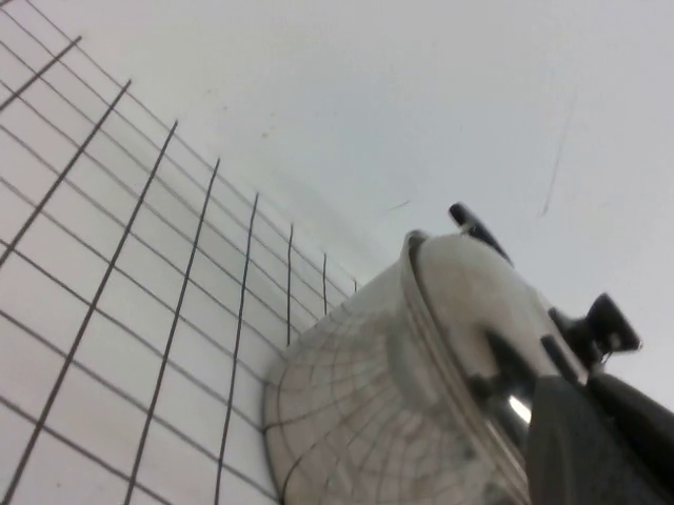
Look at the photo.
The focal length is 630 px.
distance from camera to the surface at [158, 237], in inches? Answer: Estimated at 16.8 inches.
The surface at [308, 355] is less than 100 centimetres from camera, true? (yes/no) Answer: yes
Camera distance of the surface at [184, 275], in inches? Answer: 16.8 inches or so.
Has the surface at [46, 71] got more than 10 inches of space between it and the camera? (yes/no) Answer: yes
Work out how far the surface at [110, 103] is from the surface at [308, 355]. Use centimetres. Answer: Roughly 25.1 centimetres in a straight line.
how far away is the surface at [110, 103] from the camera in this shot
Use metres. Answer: Looks like 0.485 metres.
